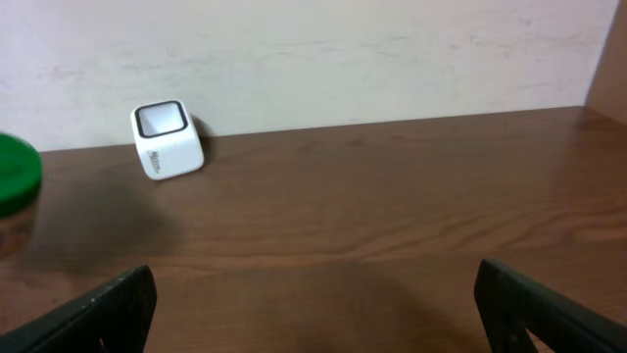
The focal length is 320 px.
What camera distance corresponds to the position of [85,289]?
1.018 feet

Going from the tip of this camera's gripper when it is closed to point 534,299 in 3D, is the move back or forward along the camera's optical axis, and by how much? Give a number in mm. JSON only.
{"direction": "back", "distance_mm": 24}

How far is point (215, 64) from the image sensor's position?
545 mm

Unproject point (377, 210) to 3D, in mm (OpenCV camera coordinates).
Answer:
(80, 42, 381)

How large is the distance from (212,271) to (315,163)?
233 millimetres

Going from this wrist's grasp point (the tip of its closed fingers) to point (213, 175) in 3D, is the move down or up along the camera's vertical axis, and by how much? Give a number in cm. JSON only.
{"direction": "up", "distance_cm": 3.5}

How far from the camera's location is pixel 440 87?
58.1cm

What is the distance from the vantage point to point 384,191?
16.22 inches

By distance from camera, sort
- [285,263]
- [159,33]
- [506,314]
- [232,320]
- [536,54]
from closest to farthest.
[506,314]
[232,320]
[285,263]
[159,33]
[536,54]

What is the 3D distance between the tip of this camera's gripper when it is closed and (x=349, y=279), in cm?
21.2

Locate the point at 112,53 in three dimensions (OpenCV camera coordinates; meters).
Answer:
(-0.333, -0.204, 0.529)

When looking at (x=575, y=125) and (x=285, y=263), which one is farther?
(x=575, y=125)

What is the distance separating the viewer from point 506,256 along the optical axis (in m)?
0.30

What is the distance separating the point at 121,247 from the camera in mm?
358

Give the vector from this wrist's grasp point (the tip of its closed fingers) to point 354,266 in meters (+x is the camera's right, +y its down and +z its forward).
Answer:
(0.043, 0.054, 0.215)

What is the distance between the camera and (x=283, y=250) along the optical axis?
33.4cm

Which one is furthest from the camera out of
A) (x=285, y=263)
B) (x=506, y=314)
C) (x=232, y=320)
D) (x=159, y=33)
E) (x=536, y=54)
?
(x=536, y=54)

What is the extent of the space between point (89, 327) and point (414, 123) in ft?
1.94

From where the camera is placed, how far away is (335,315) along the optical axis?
265 millimetres

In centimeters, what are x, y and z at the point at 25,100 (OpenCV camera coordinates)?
(-51.1, -13.4, 56.5)

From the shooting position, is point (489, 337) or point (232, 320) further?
point (232, 320)

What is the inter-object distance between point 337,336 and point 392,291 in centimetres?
6.5

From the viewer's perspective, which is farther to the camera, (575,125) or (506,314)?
(575,125)

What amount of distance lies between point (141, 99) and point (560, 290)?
646mm

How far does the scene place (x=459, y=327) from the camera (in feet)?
0.81

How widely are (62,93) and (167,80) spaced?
19.2cm

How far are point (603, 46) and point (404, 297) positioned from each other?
61.4cm
